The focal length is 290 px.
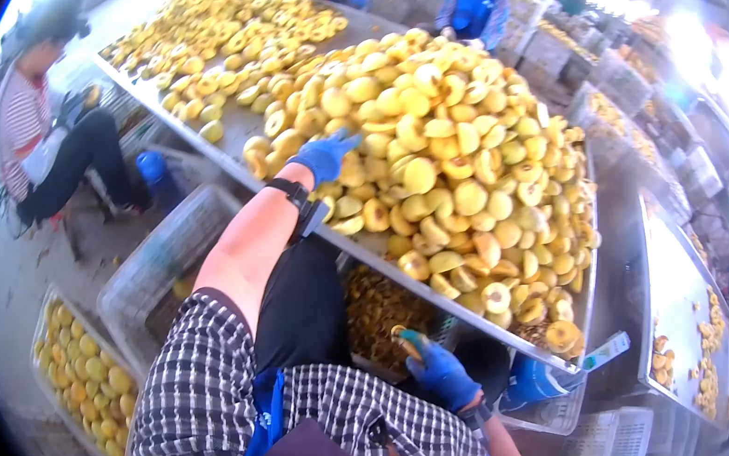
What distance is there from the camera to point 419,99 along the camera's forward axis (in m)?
0.542

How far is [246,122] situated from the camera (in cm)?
72.6

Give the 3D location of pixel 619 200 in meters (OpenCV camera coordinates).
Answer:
(1.411, -0.139, 1.117)

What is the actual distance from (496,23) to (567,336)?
1452 millimetres

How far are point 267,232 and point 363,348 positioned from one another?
51.0 centimetres

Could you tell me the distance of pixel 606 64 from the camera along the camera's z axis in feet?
5.068

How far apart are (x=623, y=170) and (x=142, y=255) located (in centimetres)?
209.0

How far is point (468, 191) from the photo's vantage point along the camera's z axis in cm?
53.9

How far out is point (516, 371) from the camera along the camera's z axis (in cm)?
67.3

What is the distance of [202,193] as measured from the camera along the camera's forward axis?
749mm

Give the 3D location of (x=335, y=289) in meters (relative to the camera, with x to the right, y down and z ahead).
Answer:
(-0.057, 0.119, 0.548)

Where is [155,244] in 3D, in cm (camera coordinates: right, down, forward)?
(-60.7, 5.2, 66.6)

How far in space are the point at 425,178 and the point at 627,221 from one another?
1.420m

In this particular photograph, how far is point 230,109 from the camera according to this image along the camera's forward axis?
2.425 ft

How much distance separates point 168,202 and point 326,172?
2.742 ft

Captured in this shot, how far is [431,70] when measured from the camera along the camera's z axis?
0.535m

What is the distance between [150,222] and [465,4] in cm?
185.1

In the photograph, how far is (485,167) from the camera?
52.2 cm
